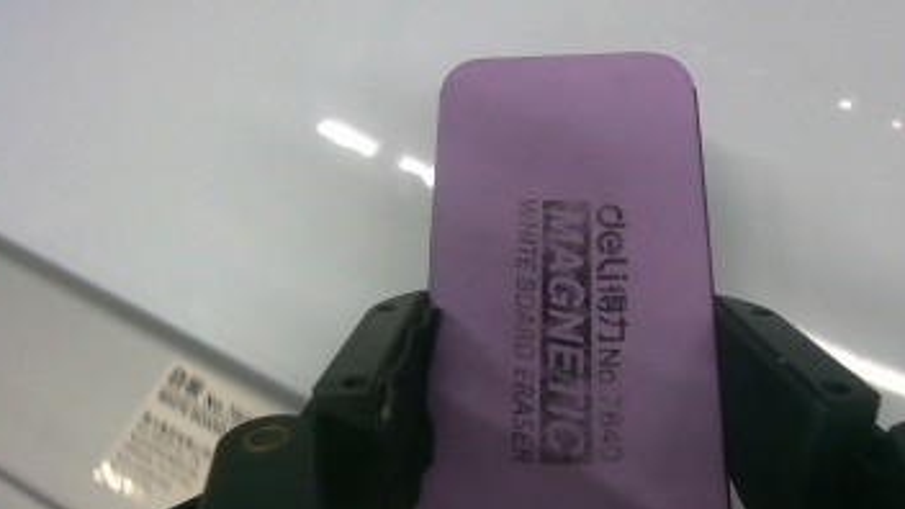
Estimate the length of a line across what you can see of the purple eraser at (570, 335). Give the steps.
True size: about 4.3 cm
Endpoints: (438, 335), (713, 335)
Apparent size = 713 - 438 = 275 px
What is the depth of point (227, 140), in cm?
15.7
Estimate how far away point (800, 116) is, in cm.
15.0
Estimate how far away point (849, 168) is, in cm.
14.5
